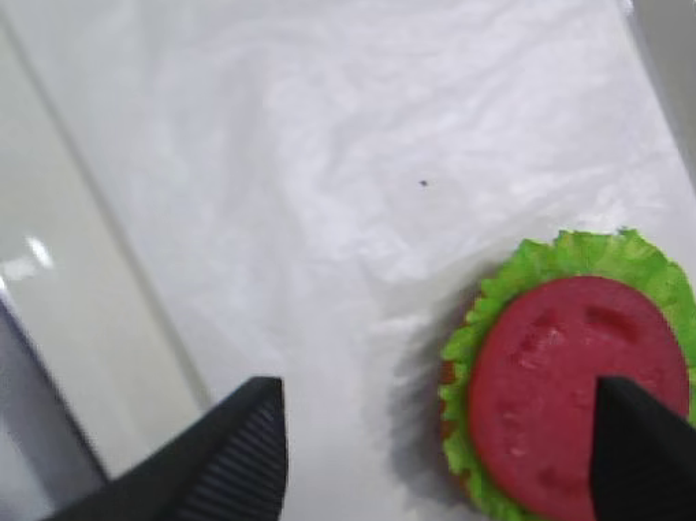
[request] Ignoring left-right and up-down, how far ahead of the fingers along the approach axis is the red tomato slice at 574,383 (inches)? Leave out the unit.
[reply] 3.7
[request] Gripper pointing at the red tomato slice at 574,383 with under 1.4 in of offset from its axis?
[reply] nope
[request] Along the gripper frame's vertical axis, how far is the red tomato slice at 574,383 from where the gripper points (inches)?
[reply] 1.9 down
